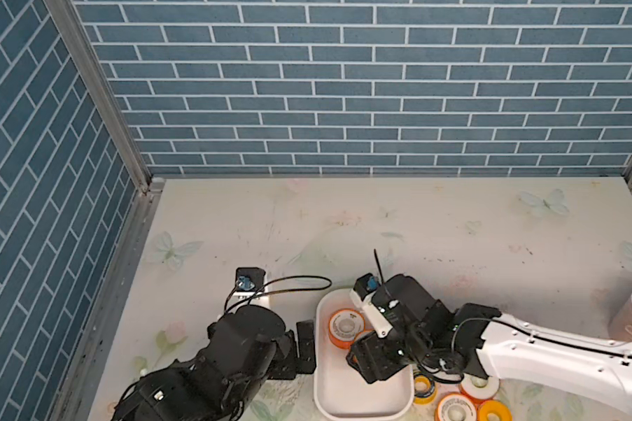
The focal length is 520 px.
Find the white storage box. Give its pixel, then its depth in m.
(342, 393), 0.898 m
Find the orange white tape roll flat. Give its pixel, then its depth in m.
(455, 415), 0.871 m
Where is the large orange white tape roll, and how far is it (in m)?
(476, 387), 0.889 m
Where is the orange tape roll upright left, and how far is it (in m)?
(342, 335), 0.941 m
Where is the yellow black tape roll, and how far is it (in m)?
(425, 389), 0.902 m
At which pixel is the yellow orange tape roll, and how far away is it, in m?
(495, 419), 0.871 m
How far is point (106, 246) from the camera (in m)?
1.114
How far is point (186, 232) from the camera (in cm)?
113.1
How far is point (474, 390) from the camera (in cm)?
88.6
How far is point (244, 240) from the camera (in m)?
1.118
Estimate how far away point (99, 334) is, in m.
0.998
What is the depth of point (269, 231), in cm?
113.3
